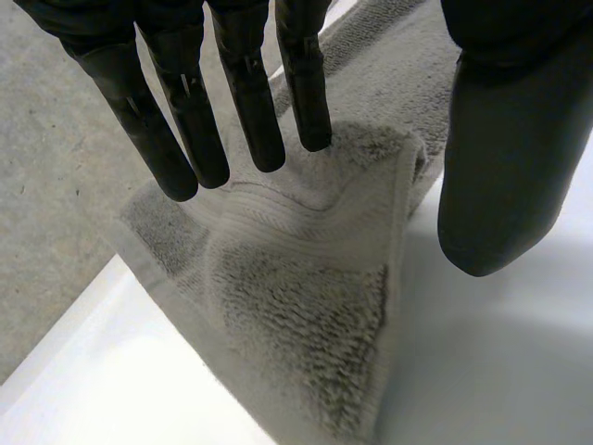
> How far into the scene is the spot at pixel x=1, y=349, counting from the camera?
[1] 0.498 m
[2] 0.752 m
[1] 0.498 m
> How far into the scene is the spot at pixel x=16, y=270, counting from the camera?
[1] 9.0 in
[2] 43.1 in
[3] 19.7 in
[3] 19.7 in
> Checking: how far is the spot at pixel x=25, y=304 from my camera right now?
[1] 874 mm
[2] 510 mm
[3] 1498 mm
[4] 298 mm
[2] 510 mm
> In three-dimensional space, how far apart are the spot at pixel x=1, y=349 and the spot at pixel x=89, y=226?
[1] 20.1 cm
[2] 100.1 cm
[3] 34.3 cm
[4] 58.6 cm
[1] 20.1 cm
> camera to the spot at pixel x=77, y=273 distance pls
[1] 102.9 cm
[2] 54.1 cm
[2] 54.1 cm
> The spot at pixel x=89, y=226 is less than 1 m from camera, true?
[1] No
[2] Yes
[2] Yes
